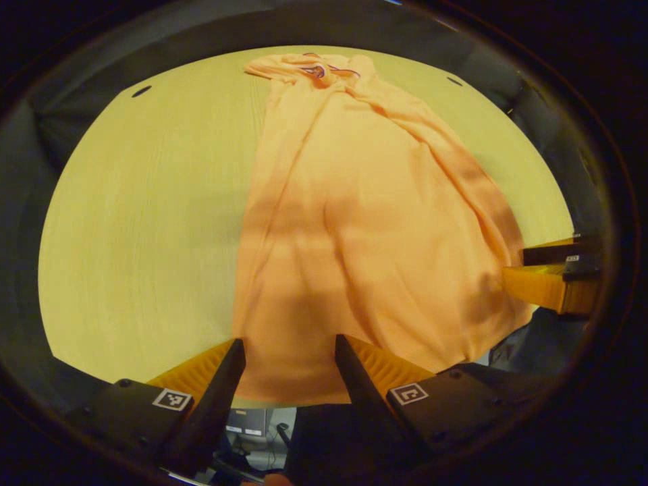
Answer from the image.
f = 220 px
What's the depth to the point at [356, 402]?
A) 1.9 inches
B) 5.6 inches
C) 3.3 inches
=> C)
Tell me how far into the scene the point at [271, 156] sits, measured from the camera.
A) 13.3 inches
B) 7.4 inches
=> B)
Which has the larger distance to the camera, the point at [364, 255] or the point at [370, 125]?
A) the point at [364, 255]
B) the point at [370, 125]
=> B)
